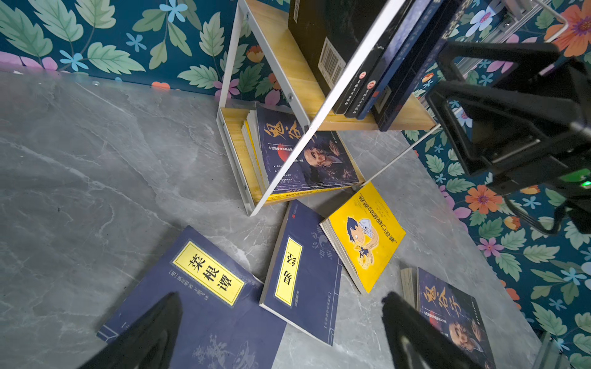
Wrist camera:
how much further forward from the fingertips to the yellow label at <198, 264>

13.6 centimeters

Sideways move to line up with the yellow label at <198, 264>, please.

left 10.7 centimeters

Which would be closer to the fingertips, the yellow book at <362, 228> or the navy book at <302, 282>?

the navy book

